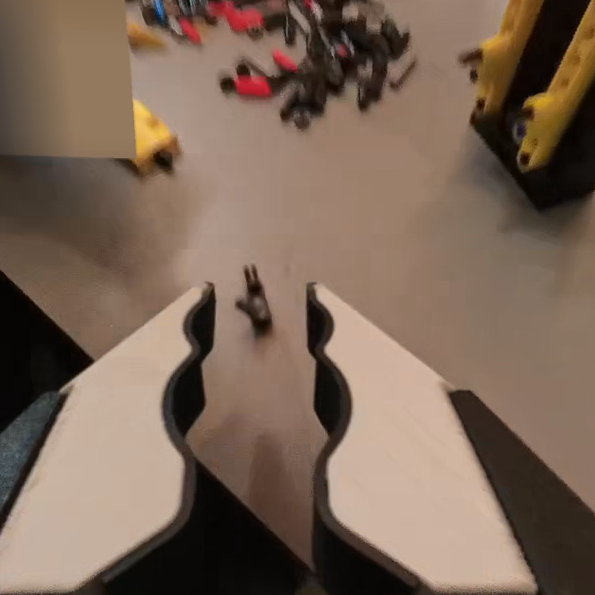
With the surface at x=304, y=267 set to zero depth, the surface at x=350, y=72 sits at 2.3 inches.
In this image, the depth of the small black plastic pin near x=254, y=302 is roughly 7.4 inches.
The real-world distance between the grey table near x=518, y=391 and the small black plastic pin near x=254, y=302 is approximately 3.8 inches.
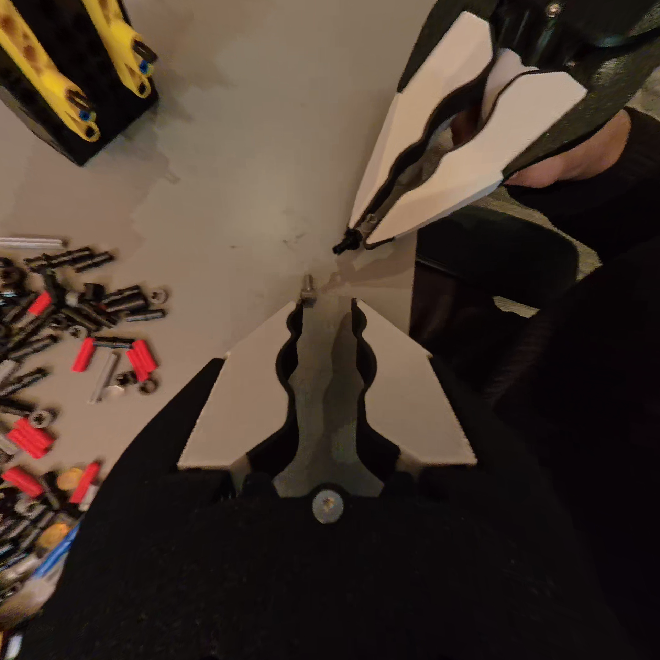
In this image, the depth of the grey table near x=250, y=200 is roughly 6.2 inches.
The real-world distance between the grey table near x=250, y=200 and the small grey peg near x=308, y=291 is approximately 2.4 inches.
